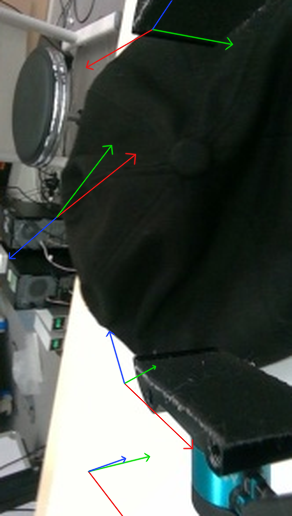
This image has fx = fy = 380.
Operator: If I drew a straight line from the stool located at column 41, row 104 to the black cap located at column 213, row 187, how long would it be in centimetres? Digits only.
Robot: 88.2
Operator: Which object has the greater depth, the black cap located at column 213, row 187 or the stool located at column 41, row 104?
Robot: stool
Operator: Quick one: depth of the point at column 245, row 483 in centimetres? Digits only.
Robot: 7.1
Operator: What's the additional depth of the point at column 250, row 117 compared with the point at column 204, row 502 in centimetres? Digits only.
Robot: 9.2
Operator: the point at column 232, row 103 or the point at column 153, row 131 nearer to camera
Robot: point at column 232, row 103
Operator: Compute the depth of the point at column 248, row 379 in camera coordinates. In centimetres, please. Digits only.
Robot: 8.7
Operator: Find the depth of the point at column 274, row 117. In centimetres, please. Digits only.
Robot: 17.2
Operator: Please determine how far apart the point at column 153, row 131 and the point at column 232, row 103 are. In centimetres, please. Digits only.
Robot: 4.6
